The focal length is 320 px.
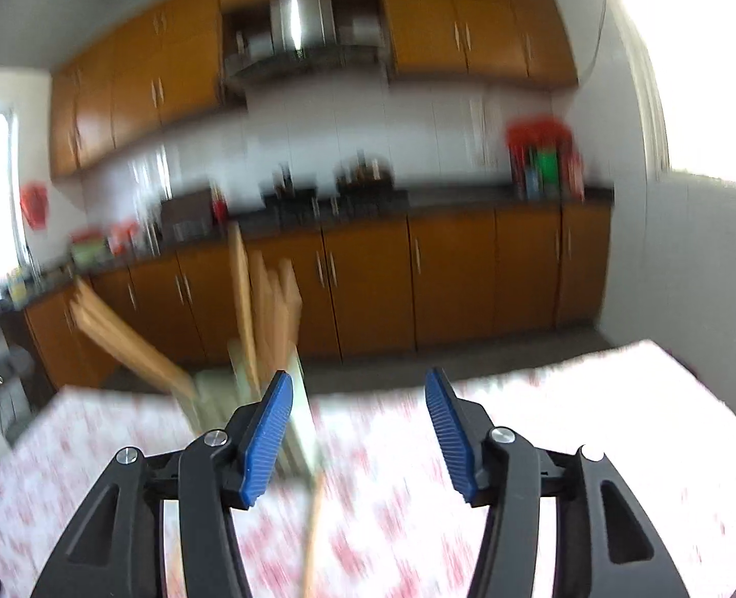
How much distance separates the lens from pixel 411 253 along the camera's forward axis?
1414 millimetres

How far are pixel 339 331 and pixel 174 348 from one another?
0.994 m

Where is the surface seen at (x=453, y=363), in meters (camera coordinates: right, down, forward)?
(0.428, 0.323, 1.527)

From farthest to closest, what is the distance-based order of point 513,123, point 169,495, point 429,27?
point 513,123 > point 429,27 > point 169,495

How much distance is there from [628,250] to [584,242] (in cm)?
27.2

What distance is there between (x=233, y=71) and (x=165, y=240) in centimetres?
110.2

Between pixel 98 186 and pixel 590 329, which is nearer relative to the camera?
pixel 590 329

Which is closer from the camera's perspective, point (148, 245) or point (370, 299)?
point (370, 299)

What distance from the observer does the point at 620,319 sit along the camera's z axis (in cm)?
136.5

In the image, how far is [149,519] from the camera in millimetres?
49

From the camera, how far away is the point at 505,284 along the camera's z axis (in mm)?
1473

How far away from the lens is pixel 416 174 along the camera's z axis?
1818 mm

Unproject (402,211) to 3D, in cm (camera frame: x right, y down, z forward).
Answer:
(15.3, -38.1, 134.7)

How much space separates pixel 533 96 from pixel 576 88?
1.215ft

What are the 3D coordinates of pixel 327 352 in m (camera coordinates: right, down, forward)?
(-0.208, 0.276, 1.602)

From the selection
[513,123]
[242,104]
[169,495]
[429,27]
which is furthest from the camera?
[513,123]

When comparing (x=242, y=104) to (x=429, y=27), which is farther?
(x=242, y=104)

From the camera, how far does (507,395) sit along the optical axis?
410mm

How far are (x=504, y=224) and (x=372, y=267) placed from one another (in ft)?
2.150

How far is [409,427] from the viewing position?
38.4 cm

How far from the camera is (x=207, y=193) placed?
177.1 centimetres

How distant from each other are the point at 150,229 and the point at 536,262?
2.403m

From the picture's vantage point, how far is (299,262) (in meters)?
1.419
